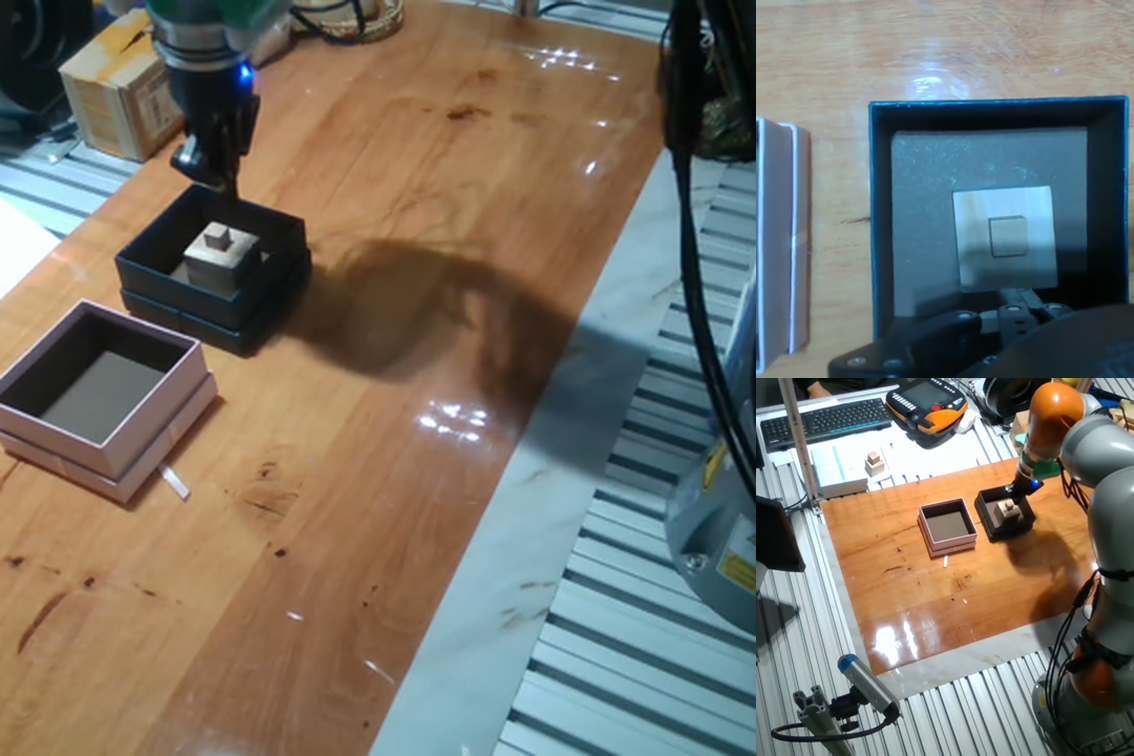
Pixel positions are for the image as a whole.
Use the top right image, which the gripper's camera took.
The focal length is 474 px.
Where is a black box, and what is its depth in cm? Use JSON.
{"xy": [1109, 210], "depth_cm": 29.6}
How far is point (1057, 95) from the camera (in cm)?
34.6
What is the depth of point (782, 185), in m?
0.30
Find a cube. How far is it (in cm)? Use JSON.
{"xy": [1007, 236], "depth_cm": 27.6}
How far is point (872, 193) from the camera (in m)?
0.28
